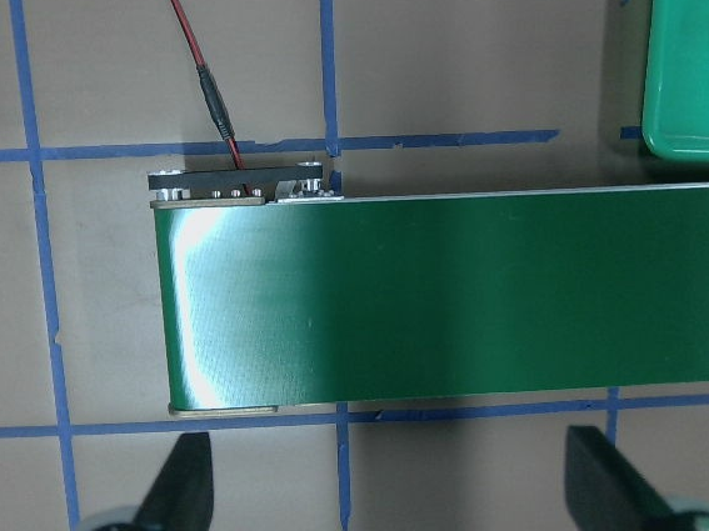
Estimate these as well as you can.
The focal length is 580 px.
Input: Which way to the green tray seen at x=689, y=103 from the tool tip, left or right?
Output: Right, that's it.
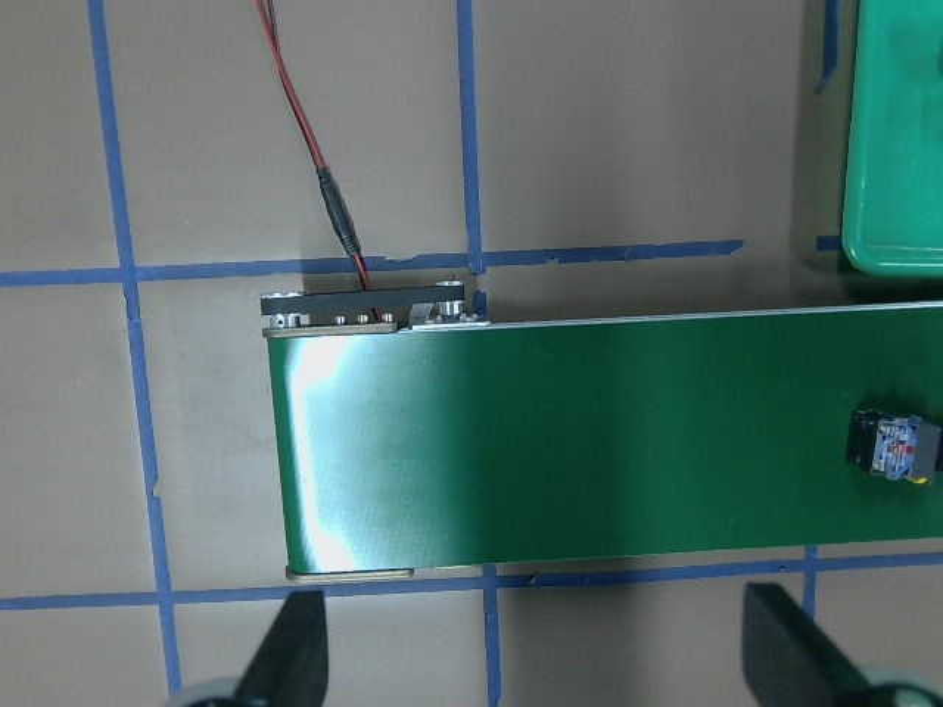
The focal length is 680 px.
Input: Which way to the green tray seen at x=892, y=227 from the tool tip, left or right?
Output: Right, that's it.
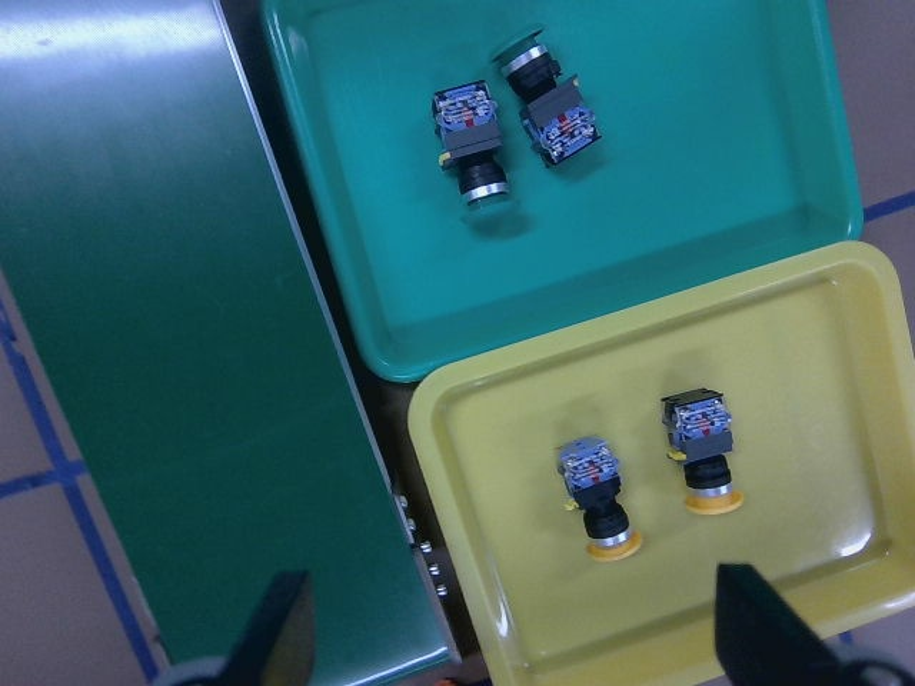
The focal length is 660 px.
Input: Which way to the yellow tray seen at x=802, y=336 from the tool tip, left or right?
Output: Right, that's it.
